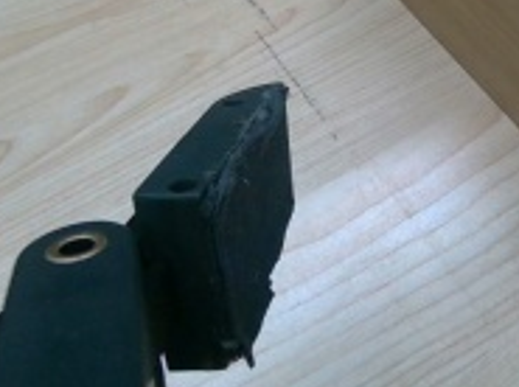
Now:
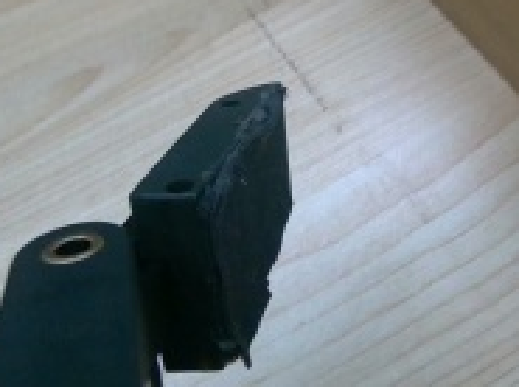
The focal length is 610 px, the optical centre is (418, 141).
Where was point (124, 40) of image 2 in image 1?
[149, 62]
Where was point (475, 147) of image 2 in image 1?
[456, 150]
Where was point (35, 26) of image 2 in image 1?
[72, 51]
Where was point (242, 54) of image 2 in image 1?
[251, 72]
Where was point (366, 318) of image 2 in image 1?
[354, 299]
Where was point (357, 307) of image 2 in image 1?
[347, 289]
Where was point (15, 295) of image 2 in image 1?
on the gripper
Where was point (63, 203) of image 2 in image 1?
[96, 202]
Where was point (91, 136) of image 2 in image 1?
[120, 144]
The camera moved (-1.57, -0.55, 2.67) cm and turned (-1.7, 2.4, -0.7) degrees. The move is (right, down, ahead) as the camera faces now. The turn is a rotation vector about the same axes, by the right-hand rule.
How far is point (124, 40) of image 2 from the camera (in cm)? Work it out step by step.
Same point in image 1: (149, 62)
Lens distortion: small
With the camera's turn undone = (149, 62) rotated by (1.7, -2.4, 0.7) degrees = (118, 38)
Parallax in x = 118 - 124 = -6 px, too small to triangulate
Depth ≈ 23.7 cm
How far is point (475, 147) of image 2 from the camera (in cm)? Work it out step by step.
Same point in image 1: (456, 150)
Lens distortion: small
With the camera's turn undone = (456, 150) rotated by (1.7, -2.4, 0.7) degrees = (430, 132)
Parallax in x = 430 - 475 = -45 px
Pixels from centre = 430 - 418 = 12 px
Depth = (focal length · move right - pixels from centre · move ahead) / parallax = (610 · (-1.57) - 12 · 2.67) / (-45) = (-957.7 - 32.04) / (-45) = -989.74 / (-45) = 22.0 cm
